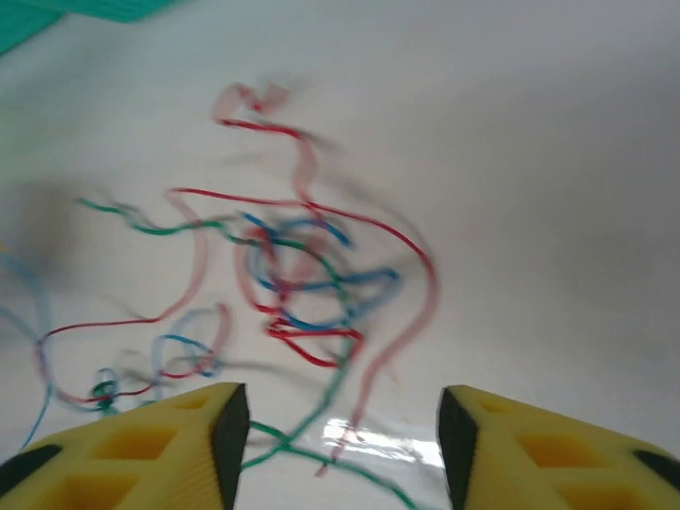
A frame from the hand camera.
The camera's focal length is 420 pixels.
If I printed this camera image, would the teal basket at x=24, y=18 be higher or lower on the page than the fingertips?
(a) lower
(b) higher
(b) higher

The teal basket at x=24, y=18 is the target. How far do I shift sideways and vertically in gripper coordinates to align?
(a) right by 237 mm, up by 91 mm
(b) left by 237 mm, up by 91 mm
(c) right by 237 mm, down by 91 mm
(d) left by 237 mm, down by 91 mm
(b) left by 237 mm, up by 91 mm

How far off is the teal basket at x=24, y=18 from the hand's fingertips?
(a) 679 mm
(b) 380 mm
(b) 380 mm

